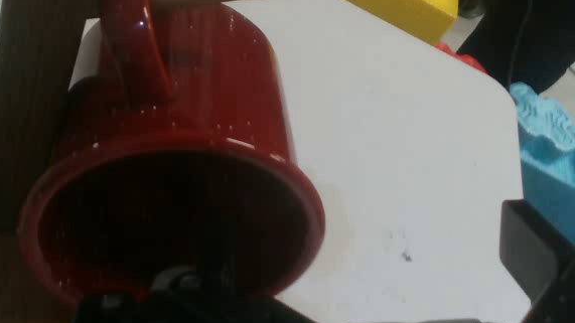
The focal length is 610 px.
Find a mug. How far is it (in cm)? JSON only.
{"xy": [173, 171], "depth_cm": 25.3}
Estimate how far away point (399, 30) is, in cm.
51.0
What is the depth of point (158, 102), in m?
0.18
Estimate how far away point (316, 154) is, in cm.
38.0
